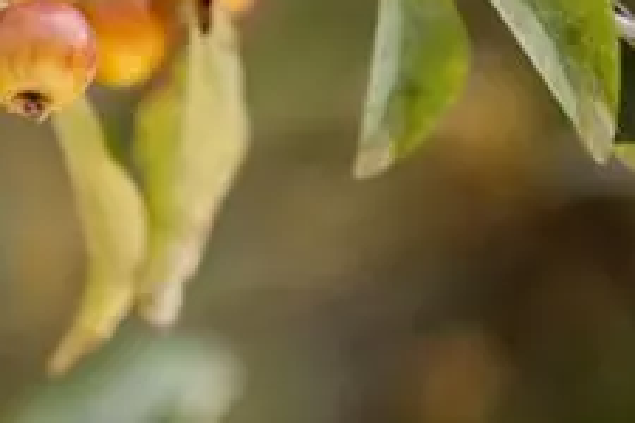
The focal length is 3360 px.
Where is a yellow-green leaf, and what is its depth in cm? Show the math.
Position in the image: (190, 159)
Edge pixels: (159, 325), (218, 7)
Apparent span = √((218 − 159)² + (325 − 7)²) = 323 px
Real span ≈ 4.1 cm
Distance from the camera = focal length × real span ÷ apparent span = 3360 × 4.1 ÷ 323 = 42.7 cm
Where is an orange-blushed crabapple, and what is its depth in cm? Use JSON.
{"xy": [35, 57], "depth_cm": 34.5}
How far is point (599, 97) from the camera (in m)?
0.334
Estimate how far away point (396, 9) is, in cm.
38.4
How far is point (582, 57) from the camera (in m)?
0.338
